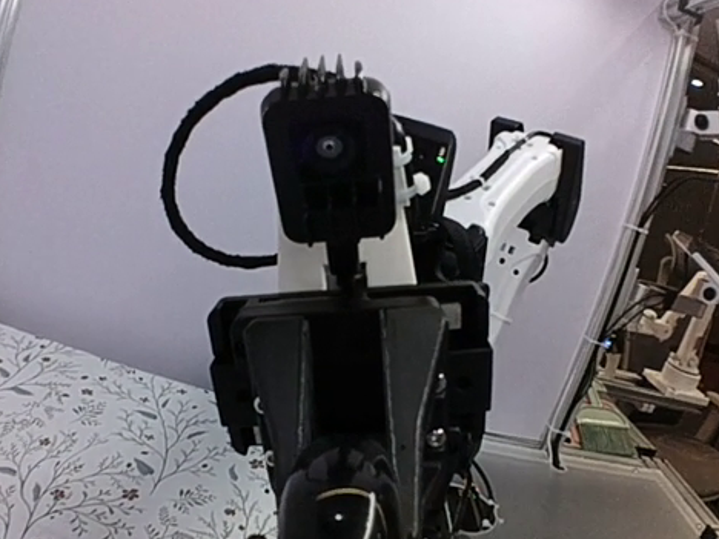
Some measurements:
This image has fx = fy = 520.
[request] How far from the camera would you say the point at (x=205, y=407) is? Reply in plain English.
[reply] The camera is separated from the point at (x=205, y=407) by 67.0 centimeters.
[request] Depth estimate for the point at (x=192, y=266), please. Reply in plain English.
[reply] As far as I can tell, the point at (x=192, y=266) is 73.8 centimeters from the camera.
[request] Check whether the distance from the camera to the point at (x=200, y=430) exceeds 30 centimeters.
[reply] yes
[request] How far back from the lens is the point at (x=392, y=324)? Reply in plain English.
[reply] The point at (x=392, y=324) is at a depth of 15.7 centimeters.
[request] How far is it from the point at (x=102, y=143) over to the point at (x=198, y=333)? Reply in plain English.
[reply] The distance separating the point at (x=102, y=143) and the point at (x=198, y=333) is roughly 32.4 centimeters.
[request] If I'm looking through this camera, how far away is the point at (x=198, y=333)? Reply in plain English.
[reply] The point at (x=198, y=333) lies at roughly 75.9 centimeters from the camera.
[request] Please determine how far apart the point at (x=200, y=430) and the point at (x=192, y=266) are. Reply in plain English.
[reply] The 3D distance between the point at (x=200, y=430) and the point at (x=192, y=266) comes to 24.5 centimeters.
